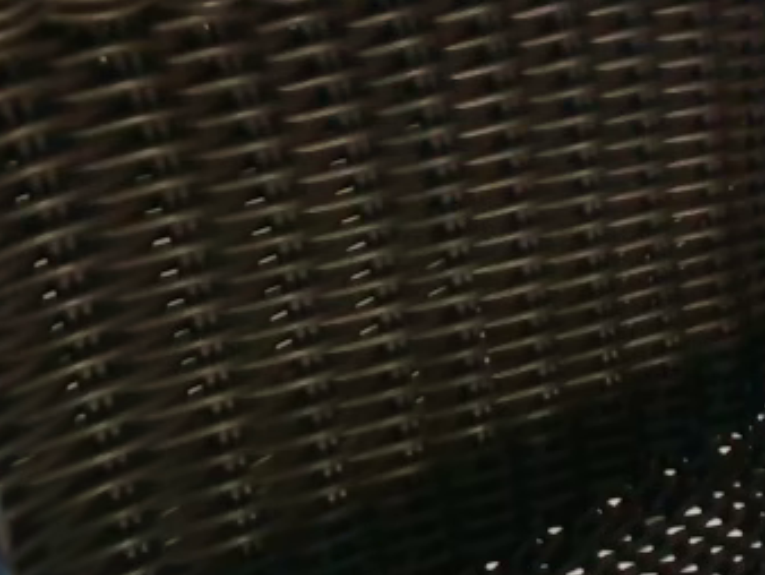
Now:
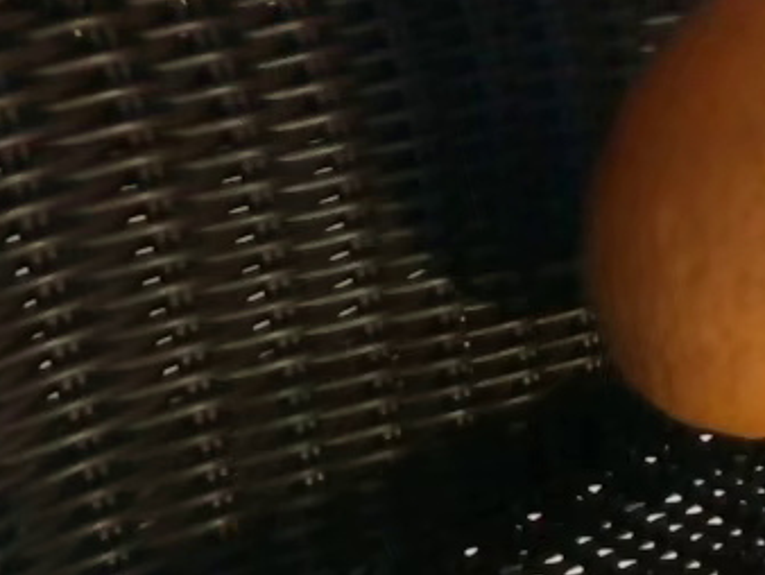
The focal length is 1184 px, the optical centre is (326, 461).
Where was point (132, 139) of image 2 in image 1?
[157, 163]
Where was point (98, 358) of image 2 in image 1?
[124, 379]
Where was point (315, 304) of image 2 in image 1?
[338, 322]
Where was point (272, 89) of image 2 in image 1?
[295, 112]
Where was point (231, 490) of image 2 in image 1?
[255, 507]
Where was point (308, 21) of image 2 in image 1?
[330, 44]
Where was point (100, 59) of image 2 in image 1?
[126, 86]
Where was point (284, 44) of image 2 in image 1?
[306, 67]
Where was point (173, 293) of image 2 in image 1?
[197, 314]
